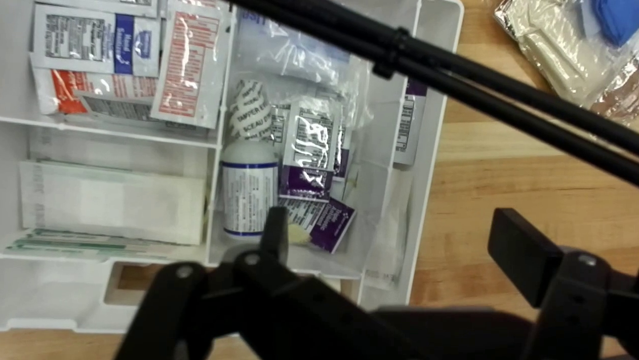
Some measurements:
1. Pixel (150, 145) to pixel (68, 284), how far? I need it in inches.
Around 4.1 in.
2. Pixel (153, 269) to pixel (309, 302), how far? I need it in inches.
Around 7.6 in.
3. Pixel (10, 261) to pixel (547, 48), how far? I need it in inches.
Around 14.2 in.
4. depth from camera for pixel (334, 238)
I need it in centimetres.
Close to 25.2 cm.
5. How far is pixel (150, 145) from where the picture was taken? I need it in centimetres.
22.4 cm or so.
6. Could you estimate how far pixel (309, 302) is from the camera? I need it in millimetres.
87 mm, roughly.
